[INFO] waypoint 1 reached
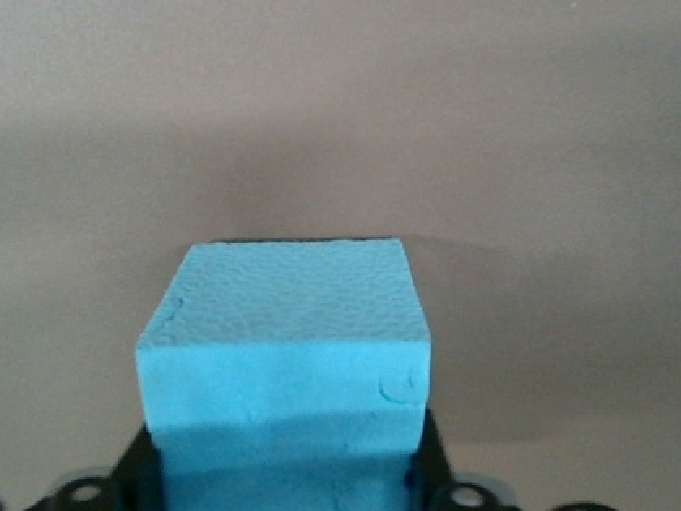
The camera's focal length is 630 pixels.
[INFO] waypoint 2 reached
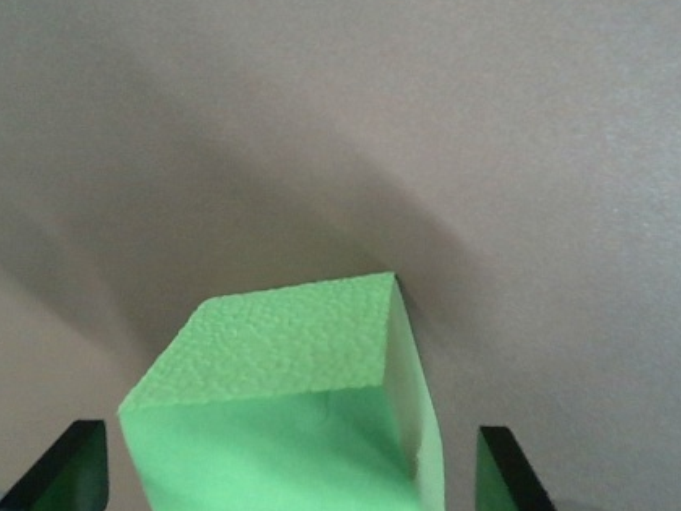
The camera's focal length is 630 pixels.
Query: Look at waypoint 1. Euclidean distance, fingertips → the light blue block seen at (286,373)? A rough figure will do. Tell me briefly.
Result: Close to 5 cm.
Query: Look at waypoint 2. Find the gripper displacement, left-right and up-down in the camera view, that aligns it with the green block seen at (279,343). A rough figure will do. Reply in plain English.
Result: Needs 0 cm left and 3 cm up to point at the green block seen at (279,343).
